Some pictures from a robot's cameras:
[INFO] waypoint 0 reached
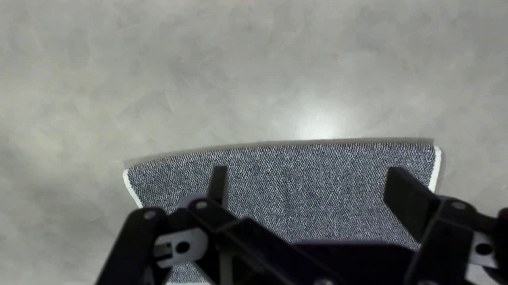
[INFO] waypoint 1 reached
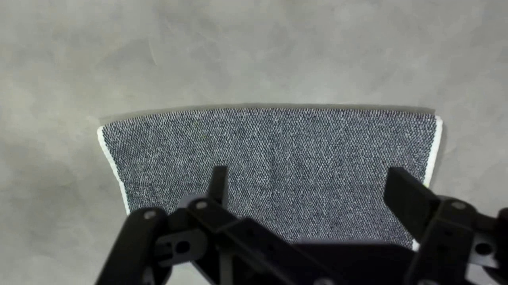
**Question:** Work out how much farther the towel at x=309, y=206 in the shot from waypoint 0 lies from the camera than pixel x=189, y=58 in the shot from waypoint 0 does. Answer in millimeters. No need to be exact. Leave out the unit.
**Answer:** 65

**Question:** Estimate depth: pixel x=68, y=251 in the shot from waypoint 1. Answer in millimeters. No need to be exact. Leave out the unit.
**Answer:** 488

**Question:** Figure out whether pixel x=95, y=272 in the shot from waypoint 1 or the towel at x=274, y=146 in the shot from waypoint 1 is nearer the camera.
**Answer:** towel at x=274, y=146 in the shot from waypoint 1

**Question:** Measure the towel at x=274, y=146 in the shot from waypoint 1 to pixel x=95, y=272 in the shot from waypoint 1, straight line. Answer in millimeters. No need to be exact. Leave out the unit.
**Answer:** 392

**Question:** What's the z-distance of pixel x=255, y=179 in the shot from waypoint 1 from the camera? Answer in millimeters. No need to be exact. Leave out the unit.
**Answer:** 398

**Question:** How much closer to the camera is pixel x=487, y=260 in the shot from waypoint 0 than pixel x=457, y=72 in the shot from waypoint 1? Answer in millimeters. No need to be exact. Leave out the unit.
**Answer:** 227

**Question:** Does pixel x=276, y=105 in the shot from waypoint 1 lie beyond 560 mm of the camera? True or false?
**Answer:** False

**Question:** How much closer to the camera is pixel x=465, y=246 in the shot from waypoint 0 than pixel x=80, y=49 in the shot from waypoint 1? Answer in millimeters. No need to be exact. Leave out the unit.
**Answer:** 278

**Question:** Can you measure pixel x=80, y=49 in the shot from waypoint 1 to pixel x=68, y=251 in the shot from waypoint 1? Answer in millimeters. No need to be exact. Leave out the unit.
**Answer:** 338

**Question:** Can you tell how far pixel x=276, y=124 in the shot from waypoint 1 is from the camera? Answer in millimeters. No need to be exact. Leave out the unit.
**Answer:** 369

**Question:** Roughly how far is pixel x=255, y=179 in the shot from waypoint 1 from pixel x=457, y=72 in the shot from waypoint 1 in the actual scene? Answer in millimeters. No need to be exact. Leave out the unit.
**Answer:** 277

